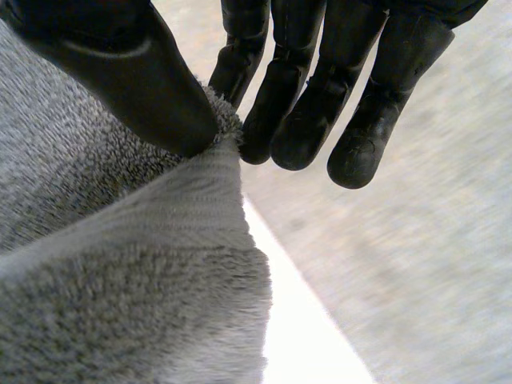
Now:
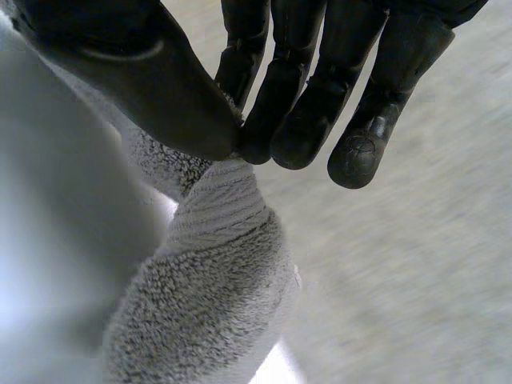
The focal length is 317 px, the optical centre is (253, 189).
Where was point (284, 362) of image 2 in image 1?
[316, 314]
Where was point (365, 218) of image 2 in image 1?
[381, 190]
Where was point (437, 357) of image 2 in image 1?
[449, 307]
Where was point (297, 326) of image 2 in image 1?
[326, 284]
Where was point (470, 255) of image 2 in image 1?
[479, 218]
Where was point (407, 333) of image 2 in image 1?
[422, 288]
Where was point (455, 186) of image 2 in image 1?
[466, 154]
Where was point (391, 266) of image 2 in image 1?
[406, 231]
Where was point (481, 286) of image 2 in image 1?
[490, 245]
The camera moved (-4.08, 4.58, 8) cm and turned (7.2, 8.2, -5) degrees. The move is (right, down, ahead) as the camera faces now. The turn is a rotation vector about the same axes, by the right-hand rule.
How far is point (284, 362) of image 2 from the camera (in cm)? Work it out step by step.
Same point in image 1: (316, 314)
Lens distortion: small
With the camera's turn undone = (316, 314) rotated by (-7.2, -8.2, 5) degrees = (259, 364)
Parallax in x = 259 - 284 = -25 px
Pixels from centre = 259 - 253 = 6 px
Depth = (focal length * move right - pixels from centre * move ahead) / parallax = (317 * (-4.08) - 6 * 8) / (-25) = (-1293.36 - 48) / (-25) = -1341.36 / (-25) = 53.7 cm
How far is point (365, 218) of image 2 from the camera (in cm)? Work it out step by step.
Same point in image 1: (381, 190)
Lens distortion: small
With the camera's turn undone = (381, 190) rotated by (-7.2, -8.2, 5) degrees = (330, 238)
Parallax in x = 330 - 365 = -35 px
Pixels from centre = 330 - 253 = 77 px
Depth = (focal length * move right - pixels from centre * move ahead) / parallax = (317 * (-4.08) - 77 * 8) / (-35) = (-1293.36 - 616) / (-35) = -1909.36 / (-35) = 54.6 cm
